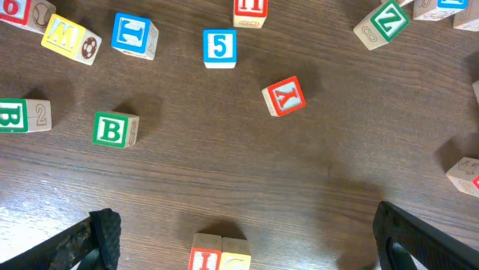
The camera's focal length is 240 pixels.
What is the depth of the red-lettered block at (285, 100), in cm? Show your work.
Actual size ≈ 3.0 cm
Opposite edges: (278, 82), (290, 112)
Size in pixels = √((290 − 278)² + (112 − 82)²) = 32 px
Distance from the camera = focal length × actual size / size in pixels = 240 × 3.0 / 32 = 22.5 cm
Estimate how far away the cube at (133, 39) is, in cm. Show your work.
Actual size ≈ 3.3 cm
Opposite edges: (130, 54), (139, 17)
Size in pixels = √((139 − 130)² + (54 − 17)²) = 38 px
Distance from the camera = focal length × actual size / size in pixels = 240 × 3.3 / 38 = 20.8 cm
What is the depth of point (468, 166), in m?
0.266
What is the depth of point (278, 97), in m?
0.228
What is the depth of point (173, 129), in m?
0.254
